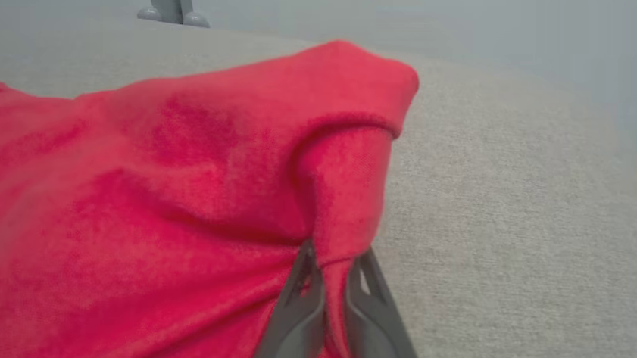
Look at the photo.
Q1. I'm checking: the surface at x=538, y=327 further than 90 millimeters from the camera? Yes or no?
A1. Yes

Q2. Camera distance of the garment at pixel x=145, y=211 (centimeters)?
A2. Roughly 12.5 centimeters

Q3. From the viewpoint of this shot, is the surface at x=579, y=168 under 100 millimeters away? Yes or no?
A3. No

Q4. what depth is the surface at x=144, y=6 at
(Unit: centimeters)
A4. Roughly 62.1 centimeters

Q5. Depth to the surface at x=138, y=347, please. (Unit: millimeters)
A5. Roughly 105 millimeters

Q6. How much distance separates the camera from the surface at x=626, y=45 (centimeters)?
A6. Roughly 59.0 centimeters

